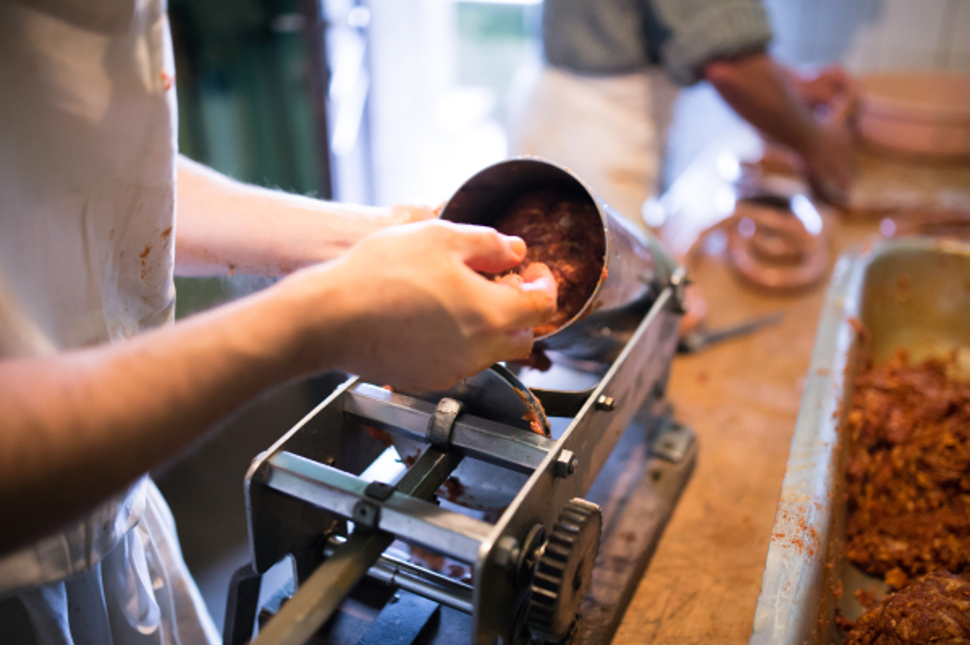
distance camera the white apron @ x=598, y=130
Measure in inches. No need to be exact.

From the lens, the white apron @ x=598, y=130 is about 71 in away.

